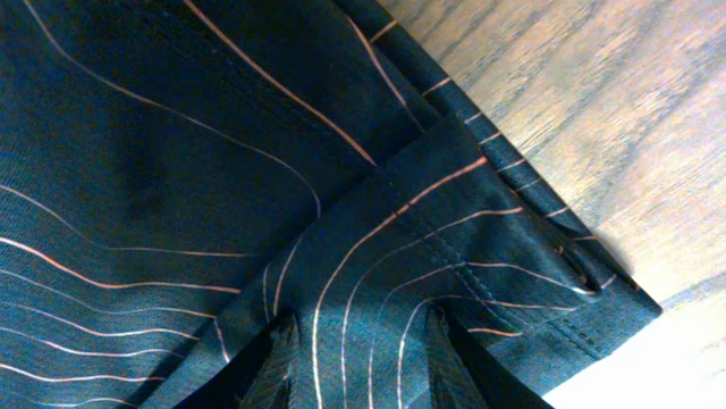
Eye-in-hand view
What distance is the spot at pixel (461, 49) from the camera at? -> 75 mm
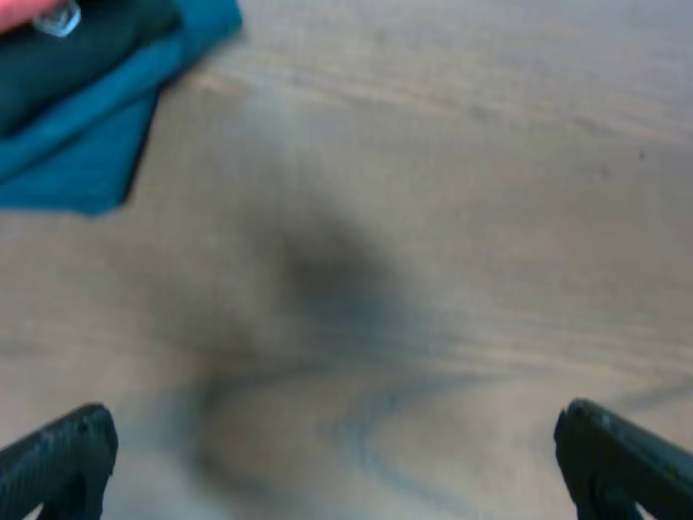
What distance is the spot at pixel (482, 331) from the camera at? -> 266 mm
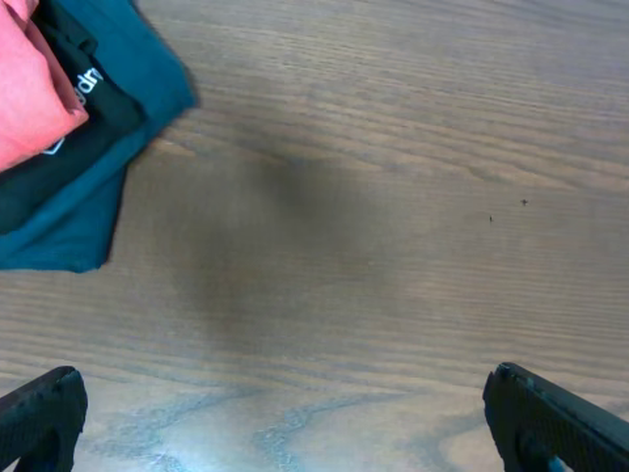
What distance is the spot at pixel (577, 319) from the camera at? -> 359 mm
